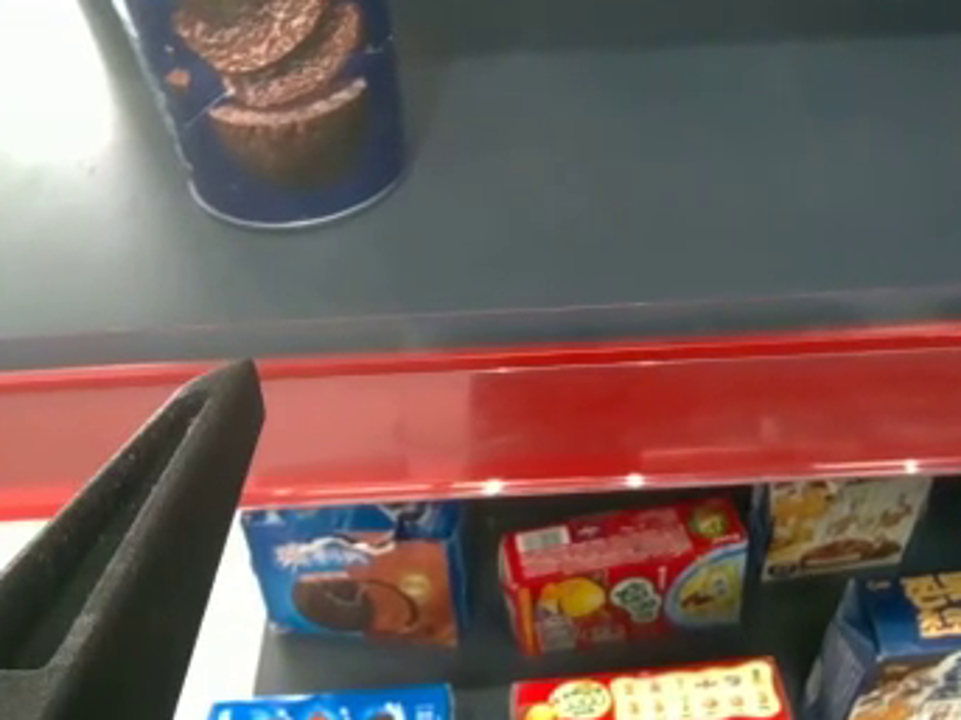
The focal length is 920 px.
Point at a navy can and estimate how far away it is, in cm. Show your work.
Position in the image: (253, 12)
Edge pixels: (155, 87), (395, 59)
Apparent size = √((395 − 155)² + (87 − 59)²) = 242 px
True size ≈ 6.1 cm
Distance = focal length × true size / apparent size = 920 × 6.1 / 242 = 23.2 cm
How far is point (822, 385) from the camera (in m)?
0.229
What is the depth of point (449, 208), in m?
0.255
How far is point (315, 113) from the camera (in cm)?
23.4
